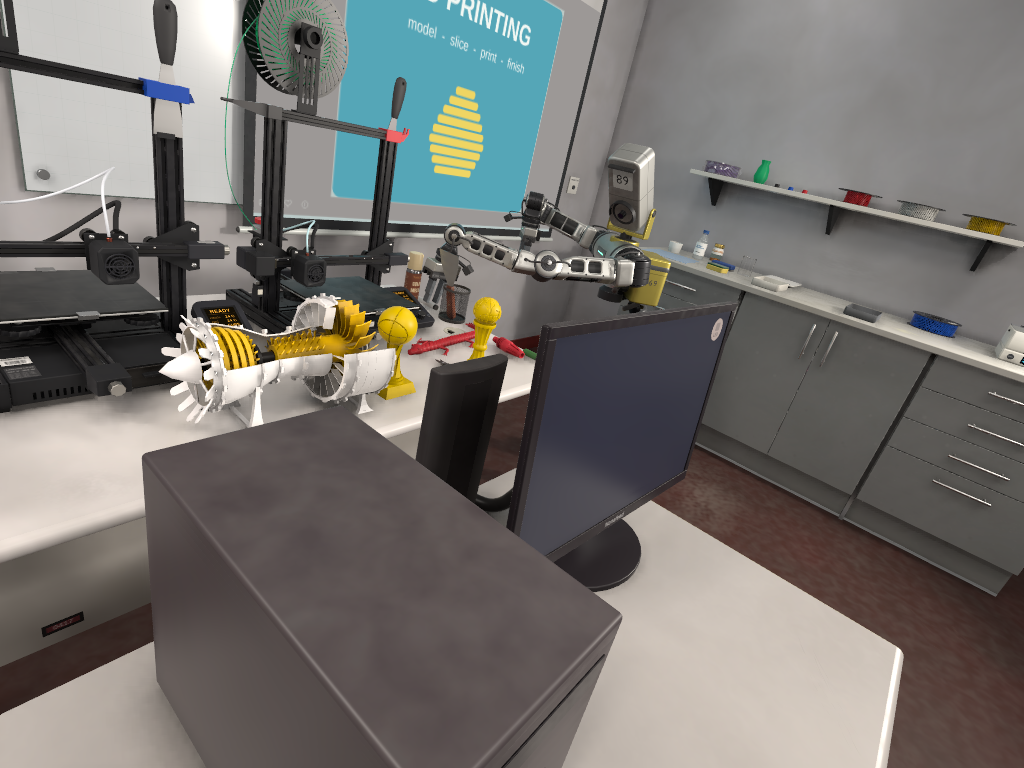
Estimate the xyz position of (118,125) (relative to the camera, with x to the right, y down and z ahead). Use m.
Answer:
(-1.154, -0.758, 1.587)

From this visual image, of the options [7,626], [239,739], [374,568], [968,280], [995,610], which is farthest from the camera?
[968,280]

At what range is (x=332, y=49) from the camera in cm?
111.9

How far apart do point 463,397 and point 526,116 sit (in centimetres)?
254.3

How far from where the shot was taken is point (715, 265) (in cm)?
276.8

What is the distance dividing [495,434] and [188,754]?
84.81 inches

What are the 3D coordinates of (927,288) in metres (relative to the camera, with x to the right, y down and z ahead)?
(2.029, -0.466, 2.641)

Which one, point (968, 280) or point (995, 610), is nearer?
point (995, 610)

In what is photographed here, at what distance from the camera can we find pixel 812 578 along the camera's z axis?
6.907 feet

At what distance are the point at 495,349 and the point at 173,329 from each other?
2.442ft

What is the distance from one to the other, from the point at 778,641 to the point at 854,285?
8.858ft

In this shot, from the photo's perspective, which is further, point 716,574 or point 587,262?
point 587,262

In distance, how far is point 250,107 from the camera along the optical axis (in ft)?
3.391

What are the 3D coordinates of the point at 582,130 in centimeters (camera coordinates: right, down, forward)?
(42.5, -152.8, 326.0)

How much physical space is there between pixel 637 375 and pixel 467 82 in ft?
7.304

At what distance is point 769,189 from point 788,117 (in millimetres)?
452

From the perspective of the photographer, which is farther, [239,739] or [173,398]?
[173,398]

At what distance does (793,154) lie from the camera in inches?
113.95

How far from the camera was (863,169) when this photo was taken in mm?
2715

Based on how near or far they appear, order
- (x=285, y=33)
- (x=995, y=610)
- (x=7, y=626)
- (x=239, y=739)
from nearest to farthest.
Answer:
(x=239, y=739), (x=7, y=626), (x=285, y=33), (x=995, y=610)

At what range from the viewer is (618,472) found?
0.713m

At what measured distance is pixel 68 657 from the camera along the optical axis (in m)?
1.230

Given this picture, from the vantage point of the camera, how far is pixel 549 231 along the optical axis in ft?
10.924
